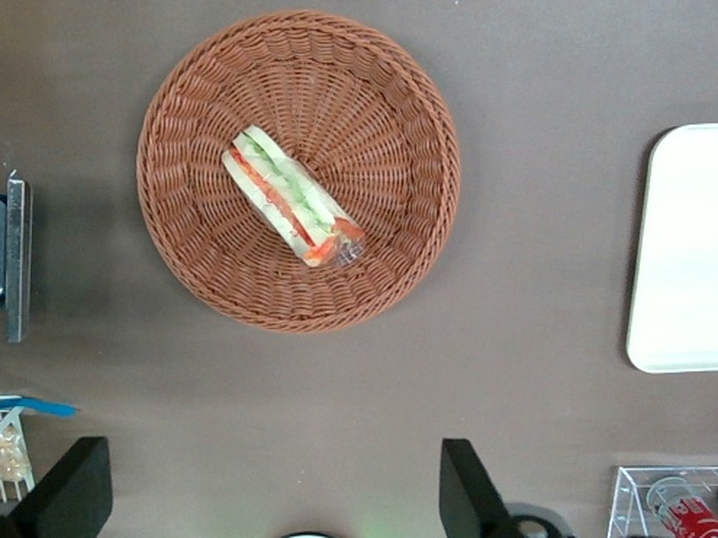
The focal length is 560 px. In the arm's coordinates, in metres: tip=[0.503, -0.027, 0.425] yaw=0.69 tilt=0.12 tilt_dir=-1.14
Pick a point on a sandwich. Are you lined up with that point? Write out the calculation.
Sandwich: at (290, 196)
Where the gripper would land: (316, 225)
Offset right in the image ≈ -0.021 m
Offset up in the image ≈ 0.020 m
Image right, in the arm's axes = (cos(yaw), sin(yaw)) = (cos(0.69), sin(0.69)) = (0.771, 0.637)
Image up, in the arm's axes = (-sin(yaw), cos(yaw)) = (-0.637, 0.771)
Move = offset right · image right + offset up · image up = -0.021 · (0.771, 0.637) + 0.020 · (-0.637, 0.771) = (-0.029, 0.002) m
Goal = tip + move = (0.503, -0.027) + (-0.029, 0.002) = (0.474, -0.025) m
Distance to move = √((-0.029)² + 0.002²) = 0.029 m
Lined up (within 0.02 m)? 0.029 ≥ 0.02, so no
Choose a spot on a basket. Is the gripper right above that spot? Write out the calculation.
Basket: at (189, 129)
Where the gripper would land: (316, 225)
Offset right in the image ≈ -0.123 m
Offset up in the image ≈ 0.073 m
Image right, in the arm's axes = (cos(yaw), sin(yaw)) = (cos(0.69), sin(0.69)) = (0.771, 0.637)
Image up, in the arm's axes = (-sin(yaw), cos(yaw)) = (-0.637, 0.771)
Move = offset right · image right + offset up · image up = -0.123 · (0.771, 0.637) + 0.073 · (-0.637, 0.771) = (-0.141, -0.022) m
Goal = tip + move = (0.503, -0.027) + (-0.141, -0.022) = (0.362, -0.049) m
Distance to move = √((-0.141)² + (-0.022)²) = 0.143 m
Lined up (within 0.02 m)? 0.143 ≥ 0.02, so no
